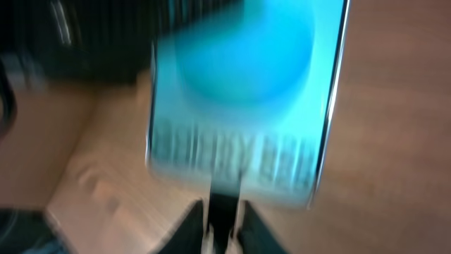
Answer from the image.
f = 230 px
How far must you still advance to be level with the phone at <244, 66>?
about 1.2 cm

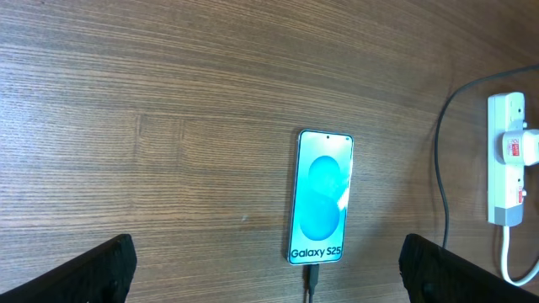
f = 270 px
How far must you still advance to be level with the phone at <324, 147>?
about 20.1 cm

